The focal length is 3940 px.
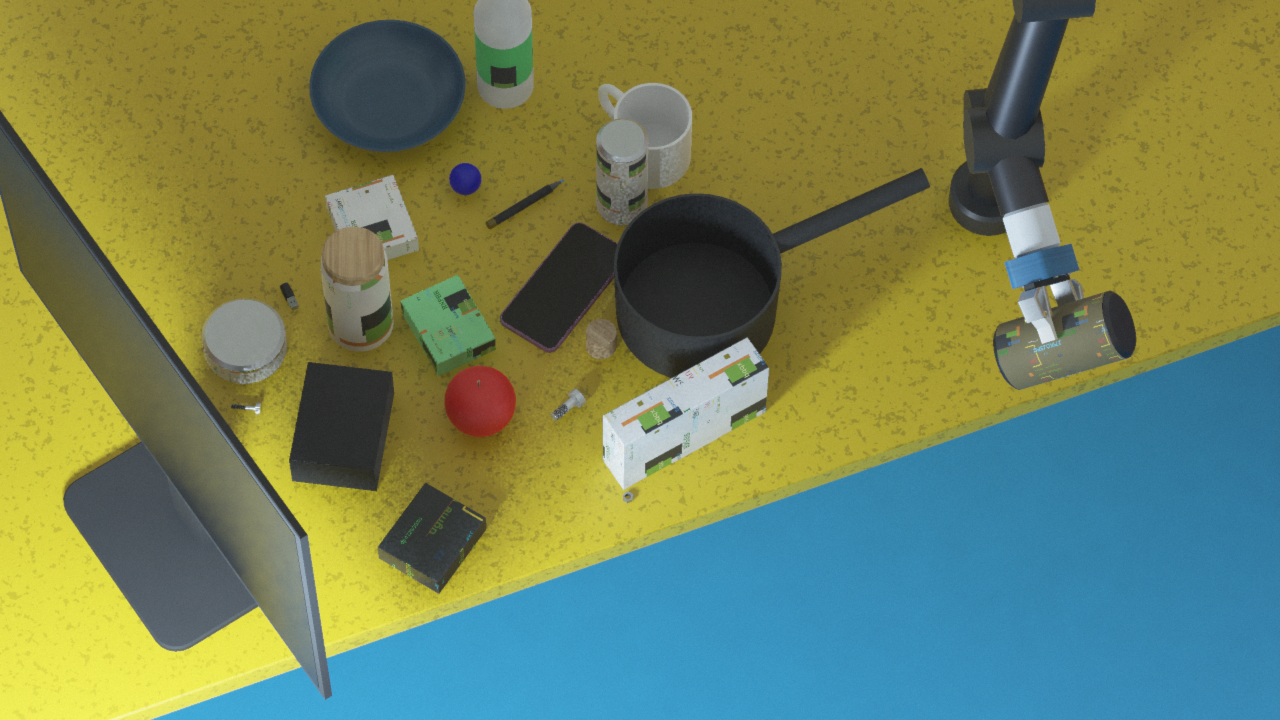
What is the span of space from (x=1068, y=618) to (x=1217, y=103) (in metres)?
0.713

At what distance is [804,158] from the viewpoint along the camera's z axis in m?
4.151

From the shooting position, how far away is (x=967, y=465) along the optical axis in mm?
4689

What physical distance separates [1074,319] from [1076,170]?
48.4 centimetres

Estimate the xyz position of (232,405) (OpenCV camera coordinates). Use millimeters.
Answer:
(-414, 46, 3998)

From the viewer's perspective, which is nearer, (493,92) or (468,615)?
(493,92)

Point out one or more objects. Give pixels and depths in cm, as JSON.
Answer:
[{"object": "box", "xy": [685, 413], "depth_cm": 389.8}]

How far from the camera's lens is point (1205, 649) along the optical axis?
4.577 m

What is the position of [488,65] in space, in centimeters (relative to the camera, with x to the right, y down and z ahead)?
(-15.8, -30.7, 411.2)

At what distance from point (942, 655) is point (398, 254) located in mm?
895

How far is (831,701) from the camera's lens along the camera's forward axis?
4.542 meters

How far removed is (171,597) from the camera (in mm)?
3893

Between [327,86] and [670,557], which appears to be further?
[670,557]

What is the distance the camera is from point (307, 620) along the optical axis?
3.576 meters

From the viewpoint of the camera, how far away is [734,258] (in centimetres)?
408.8

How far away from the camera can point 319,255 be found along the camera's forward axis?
4.091 meters

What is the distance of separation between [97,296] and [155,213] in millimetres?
489

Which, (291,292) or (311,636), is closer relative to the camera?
(311,636)
